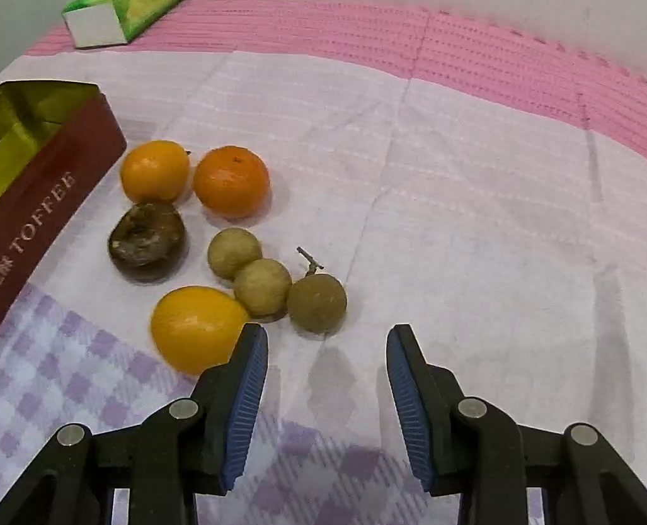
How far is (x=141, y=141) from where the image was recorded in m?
0.244

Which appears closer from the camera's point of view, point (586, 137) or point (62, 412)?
point (62, 412)

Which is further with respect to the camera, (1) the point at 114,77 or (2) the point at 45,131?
(1) the point at 114,77

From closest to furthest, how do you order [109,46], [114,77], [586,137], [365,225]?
[365,225], [586,137], [114,77], [109,46]

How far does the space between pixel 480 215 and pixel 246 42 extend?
261 millimetres

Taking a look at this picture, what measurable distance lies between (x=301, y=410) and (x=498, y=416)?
0.308 ft

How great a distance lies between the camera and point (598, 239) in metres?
0.188

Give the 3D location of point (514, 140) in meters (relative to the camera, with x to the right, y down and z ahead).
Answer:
(0.130, -0.081, 0.232)

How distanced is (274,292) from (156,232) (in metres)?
0.067

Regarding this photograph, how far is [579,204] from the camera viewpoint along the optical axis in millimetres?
202

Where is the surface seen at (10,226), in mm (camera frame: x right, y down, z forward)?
(-176, -16, 166)

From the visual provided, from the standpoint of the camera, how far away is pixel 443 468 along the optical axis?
6.6cm

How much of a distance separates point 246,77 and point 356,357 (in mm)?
231

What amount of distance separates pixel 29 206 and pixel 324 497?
213mm

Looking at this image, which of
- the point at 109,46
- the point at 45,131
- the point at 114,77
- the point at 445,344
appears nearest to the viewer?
the point at 445,344

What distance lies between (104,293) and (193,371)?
0.077 m

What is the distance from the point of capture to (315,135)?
237mm

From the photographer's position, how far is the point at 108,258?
0.193m

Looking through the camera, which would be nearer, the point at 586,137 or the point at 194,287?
the point at 194,287

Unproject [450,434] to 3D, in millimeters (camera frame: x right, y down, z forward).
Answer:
(27, 37, 74)

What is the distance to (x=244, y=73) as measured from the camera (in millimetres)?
281

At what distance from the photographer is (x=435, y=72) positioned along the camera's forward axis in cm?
27.5

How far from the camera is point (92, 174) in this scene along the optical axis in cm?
21.8
